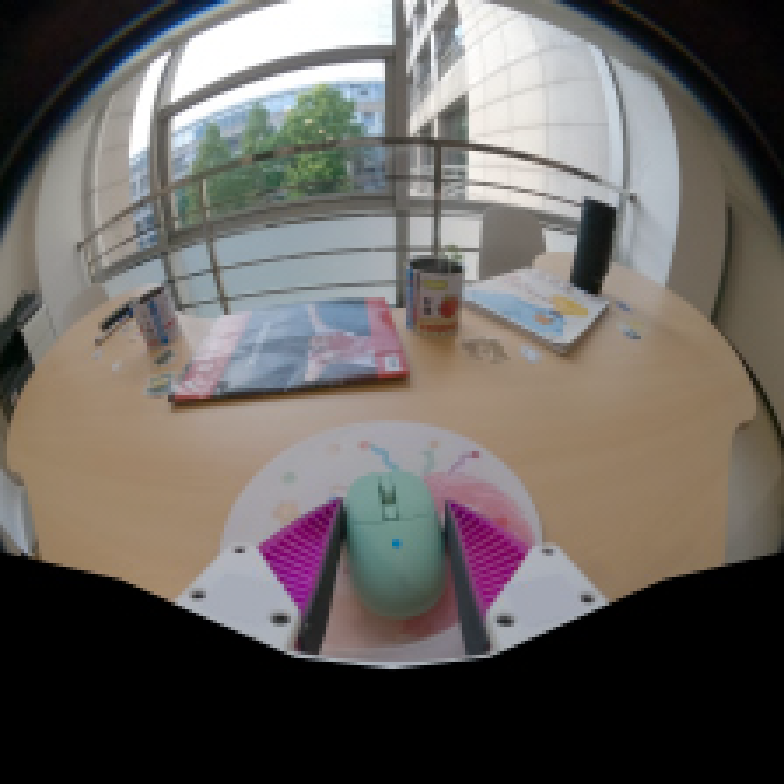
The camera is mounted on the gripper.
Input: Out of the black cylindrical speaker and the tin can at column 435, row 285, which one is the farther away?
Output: The black cylindrical speaker
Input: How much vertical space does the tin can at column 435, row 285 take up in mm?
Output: Around 84 millimeters
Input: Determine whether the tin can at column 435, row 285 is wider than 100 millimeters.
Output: No
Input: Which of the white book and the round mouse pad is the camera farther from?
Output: The white book
